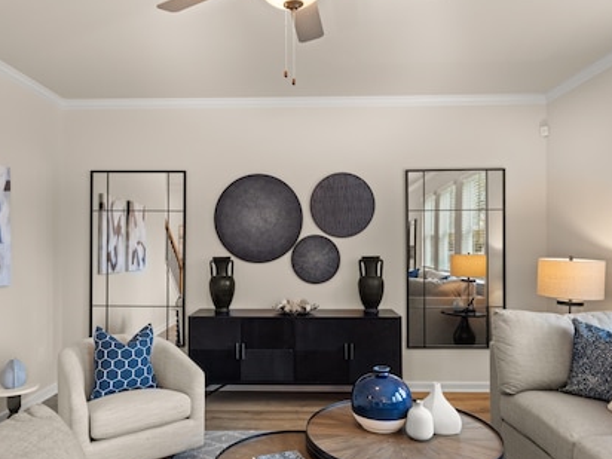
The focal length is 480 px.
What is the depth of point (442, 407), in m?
2.119
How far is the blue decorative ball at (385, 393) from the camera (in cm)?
212.9
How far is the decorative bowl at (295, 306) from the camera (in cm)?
418.8
